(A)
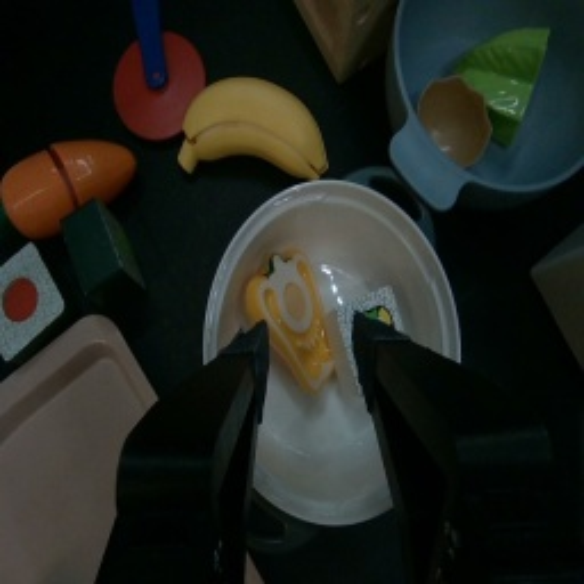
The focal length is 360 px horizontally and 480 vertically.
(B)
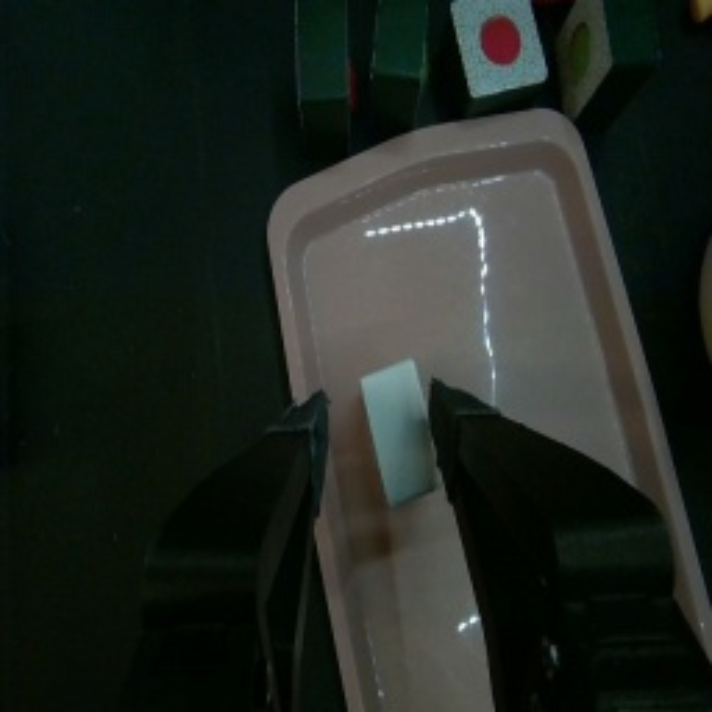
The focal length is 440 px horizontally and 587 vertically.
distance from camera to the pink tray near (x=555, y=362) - 197 mm.
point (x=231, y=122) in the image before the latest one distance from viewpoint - 220 mm.
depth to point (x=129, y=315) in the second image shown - 194 mm.
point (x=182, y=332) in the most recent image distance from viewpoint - 193 mm.
